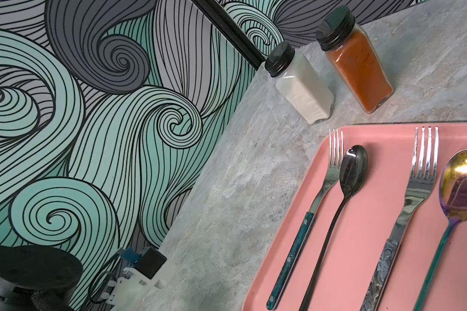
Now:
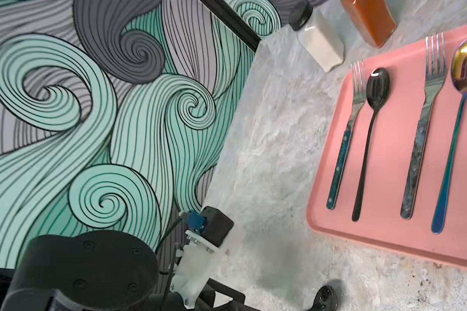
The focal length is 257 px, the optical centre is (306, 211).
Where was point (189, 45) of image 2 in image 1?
[180, 57]
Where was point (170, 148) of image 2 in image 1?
[141, 166]
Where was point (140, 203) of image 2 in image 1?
[97, 222]
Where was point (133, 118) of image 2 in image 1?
[101, 130]
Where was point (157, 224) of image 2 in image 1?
[114, 246]
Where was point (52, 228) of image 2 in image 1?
out of view
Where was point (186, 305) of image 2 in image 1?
moved
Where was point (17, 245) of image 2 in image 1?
out of view
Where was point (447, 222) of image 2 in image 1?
out of view
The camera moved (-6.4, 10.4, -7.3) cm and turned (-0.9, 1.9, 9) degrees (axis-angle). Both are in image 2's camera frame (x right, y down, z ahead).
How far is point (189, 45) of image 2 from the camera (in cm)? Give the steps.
Same point in image 1: (180, 57)
Lens distortion: small, but non-square pixels can throw off triangulation
Depth ~ 65.5 cm
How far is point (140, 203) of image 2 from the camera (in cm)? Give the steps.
Same point in image 1: (97, 222)
Lens distortion: small
Corrected for the turn = (97, 222) rotated by (0.9, -1.9, -9) degrees = (87, 252)
Parallax in x = 87 - 140 = -53 px
Pixels from centre = 87 - 306 = -219 px
Depth = (focal length * move right - pixels from centre * move ahead) / parallax = (257 * (-6.4) - (-219) * (-7.3)) / (-53) = (-1644.8 - 1598.7) / (-53) = -3243.5 / (-53) = 61.2 cm
